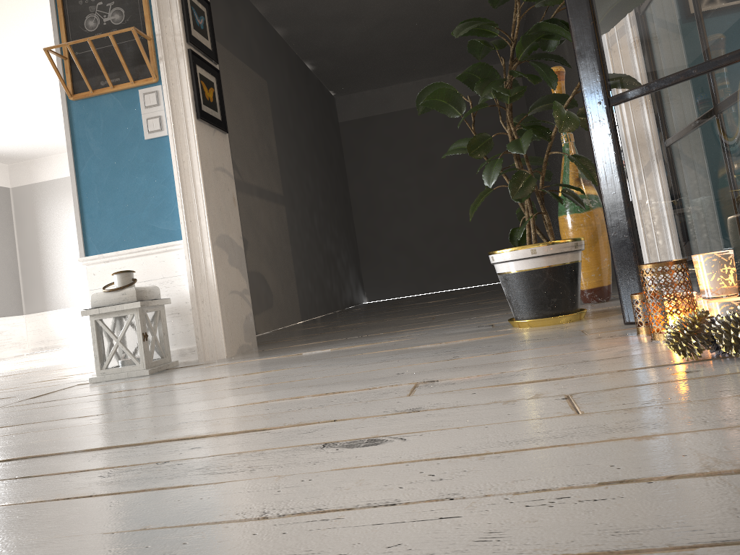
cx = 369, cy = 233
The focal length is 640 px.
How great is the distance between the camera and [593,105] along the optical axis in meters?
1.90

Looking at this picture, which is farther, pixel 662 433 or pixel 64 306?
pixel 64 306

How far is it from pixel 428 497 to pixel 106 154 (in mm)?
2975

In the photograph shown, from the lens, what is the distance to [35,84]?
7088 mm

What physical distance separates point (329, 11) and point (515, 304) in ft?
15.8

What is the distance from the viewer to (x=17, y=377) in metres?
4.11

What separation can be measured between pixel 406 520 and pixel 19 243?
10.9m

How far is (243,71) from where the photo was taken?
17.6 ft

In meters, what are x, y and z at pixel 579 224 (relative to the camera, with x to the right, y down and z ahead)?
(0.95, -0.04, 2.89)

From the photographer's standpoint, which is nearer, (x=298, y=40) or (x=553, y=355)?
(x=553, y=355)

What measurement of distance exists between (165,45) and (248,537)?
2.93 metres

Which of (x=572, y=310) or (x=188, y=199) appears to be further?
(x=188, y=199)

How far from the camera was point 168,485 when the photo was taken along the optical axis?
3.02 feet

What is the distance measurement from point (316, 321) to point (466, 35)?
3518 millimetres

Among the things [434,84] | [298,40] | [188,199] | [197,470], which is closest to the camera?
[197,470]

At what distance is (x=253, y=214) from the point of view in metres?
5.04

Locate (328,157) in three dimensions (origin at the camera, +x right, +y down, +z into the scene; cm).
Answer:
(-53, -98, 816)

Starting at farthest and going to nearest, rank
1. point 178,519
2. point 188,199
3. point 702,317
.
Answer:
point 188,199 > point 702,317 > point 178,519

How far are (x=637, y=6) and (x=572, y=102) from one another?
2.15 feet

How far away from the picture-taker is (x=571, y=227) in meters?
2.91

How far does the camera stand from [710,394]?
967mm

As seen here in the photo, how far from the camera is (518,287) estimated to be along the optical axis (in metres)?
2.33

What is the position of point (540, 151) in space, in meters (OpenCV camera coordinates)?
(2.14, -1.03, 8.01)
